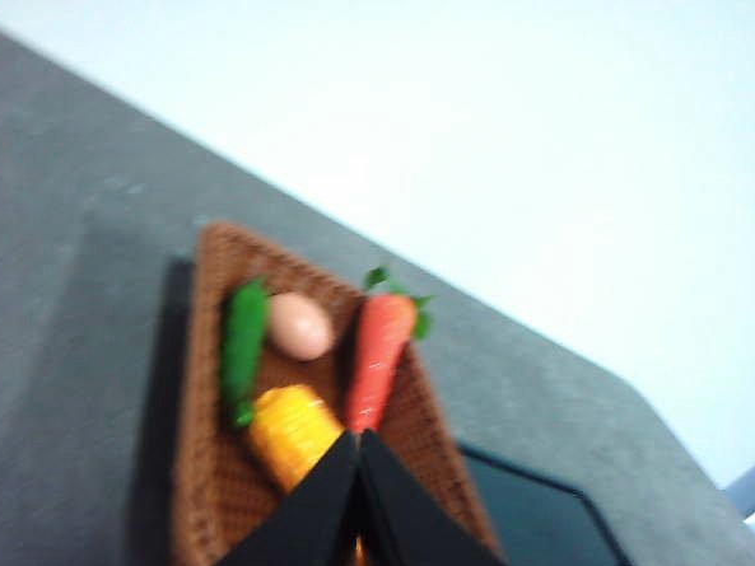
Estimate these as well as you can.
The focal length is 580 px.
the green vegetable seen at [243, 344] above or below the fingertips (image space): above
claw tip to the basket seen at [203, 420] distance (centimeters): 16.3
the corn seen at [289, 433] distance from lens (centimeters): 32.3
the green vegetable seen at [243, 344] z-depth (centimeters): 39.0
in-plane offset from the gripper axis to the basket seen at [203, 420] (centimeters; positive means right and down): -7.3, 7.2
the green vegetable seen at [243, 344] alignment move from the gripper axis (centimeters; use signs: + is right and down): -7.8, 9.0
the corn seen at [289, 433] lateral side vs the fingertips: left
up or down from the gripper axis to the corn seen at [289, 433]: down
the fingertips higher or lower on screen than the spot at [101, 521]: higher
